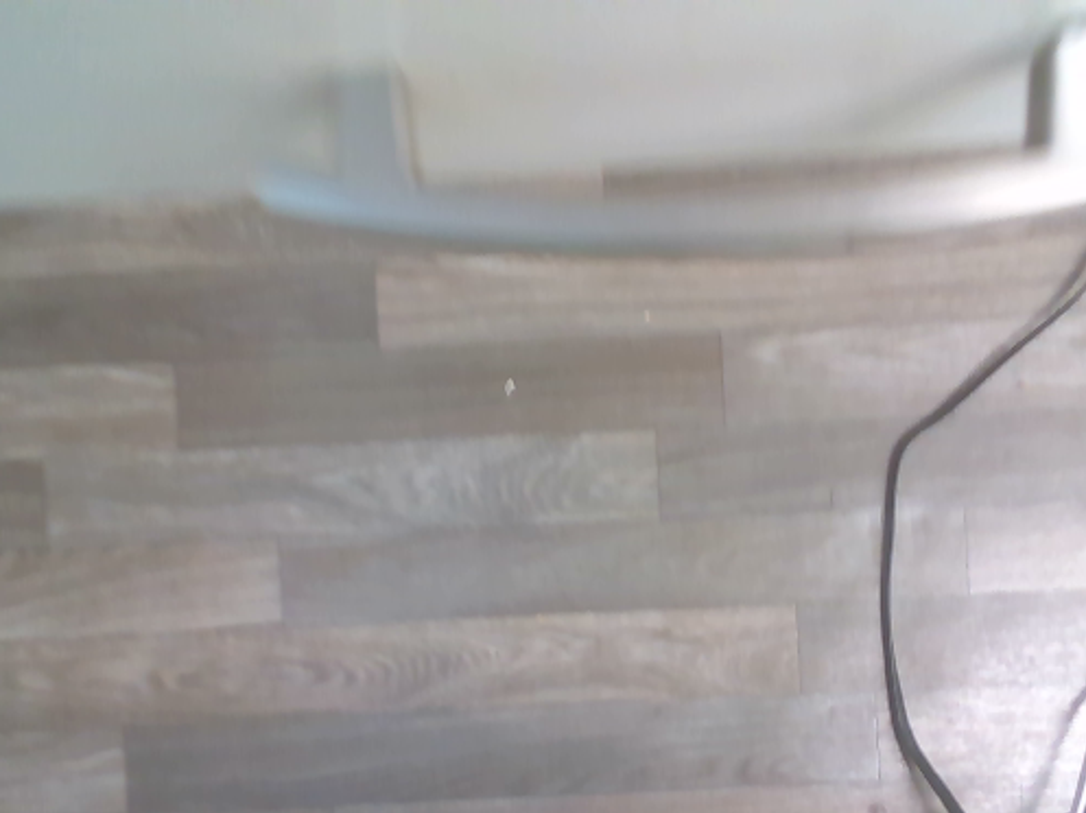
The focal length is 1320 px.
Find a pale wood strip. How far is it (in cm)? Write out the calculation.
Position in the image: (687, 654)
Edges: (389, 628), (393, 709)
Span in pixels = √((393 − 389)² + (709 − 628)²) = 81 px
True span ≈ 5.9 cm
Distance from the camera = focal length × true span ÷ span in pixels = 1320 × 5.9 ÷ 81 = 96.1 cm
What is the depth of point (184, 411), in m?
0.969
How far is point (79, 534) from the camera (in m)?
0.974
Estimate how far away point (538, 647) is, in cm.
96.5
